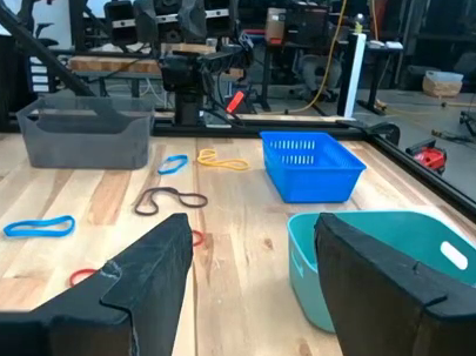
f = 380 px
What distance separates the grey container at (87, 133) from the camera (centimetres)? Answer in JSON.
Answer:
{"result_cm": 55.5}
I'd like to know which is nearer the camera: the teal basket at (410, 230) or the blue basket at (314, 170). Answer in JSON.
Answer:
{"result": "teal basket"}
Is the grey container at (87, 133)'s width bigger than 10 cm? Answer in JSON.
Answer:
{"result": true}
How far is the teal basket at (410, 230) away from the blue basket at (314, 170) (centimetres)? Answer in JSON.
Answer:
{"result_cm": 13.9}
